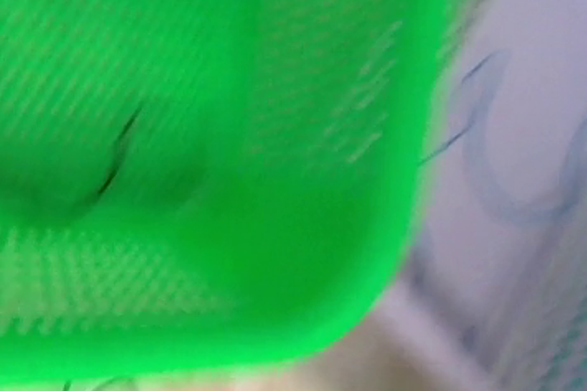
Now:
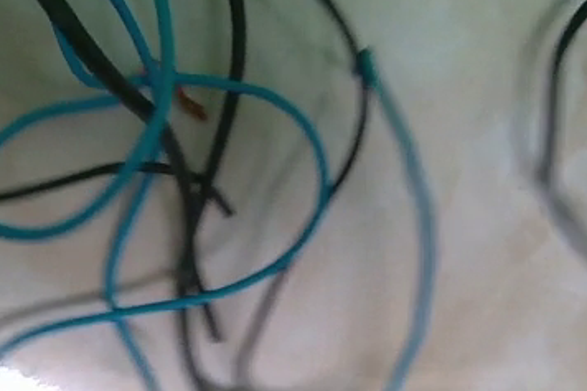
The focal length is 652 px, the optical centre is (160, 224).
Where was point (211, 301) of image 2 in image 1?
out of view
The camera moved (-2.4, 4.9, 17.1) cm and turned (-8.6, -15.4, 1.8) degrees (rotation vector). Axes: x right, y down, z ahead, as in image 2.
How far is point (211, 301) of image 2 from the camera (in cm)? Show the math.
Same point in image 1: out of view, so can't triangulate
Depth by eye ≈ 13.1 cm
